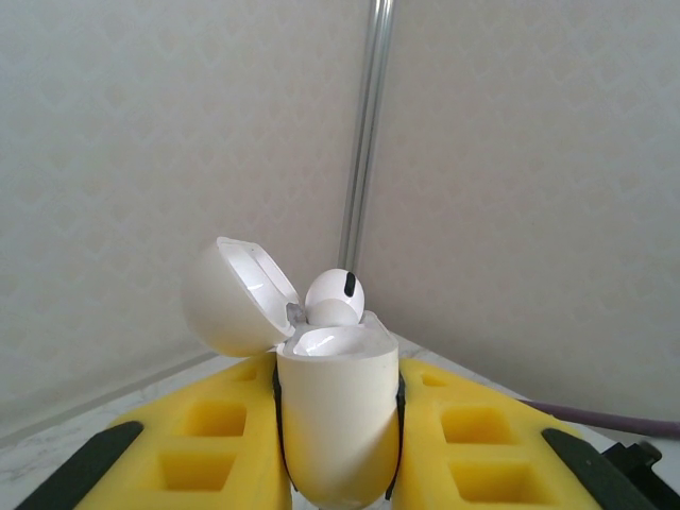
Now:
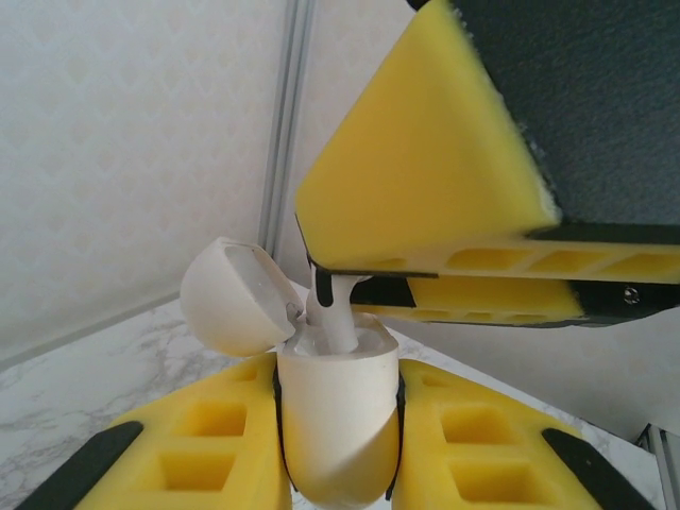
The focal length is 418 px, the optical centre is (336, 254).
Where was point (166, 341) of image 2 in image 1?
hidden
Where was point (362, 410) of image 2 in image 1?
moved
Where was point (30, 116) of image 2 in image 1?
[174, 192]
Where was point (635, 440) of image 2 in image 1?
out of view
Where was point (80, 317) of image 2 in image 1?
[195, 347]
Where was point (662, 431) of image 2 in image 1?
out of view
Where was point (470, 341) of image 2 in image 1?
[537, 379]
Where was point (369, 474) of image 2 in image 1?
moved
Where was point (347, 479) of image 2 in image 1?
moved
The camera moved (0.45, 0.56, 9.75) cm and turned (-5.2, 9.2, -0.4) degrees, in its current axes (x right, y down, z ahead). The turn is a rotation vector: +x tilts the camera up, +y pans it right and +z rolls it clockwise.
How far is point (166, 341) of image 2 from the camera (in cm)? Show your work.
Match in image 1: hidden, so can't triangulate
Estimated depth ≈ 58.2 cm
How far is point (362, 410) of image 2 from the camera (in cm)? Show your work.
Match in image 1: it moved, so can't triangulate
Estimated depth ≈ 6.7 cm
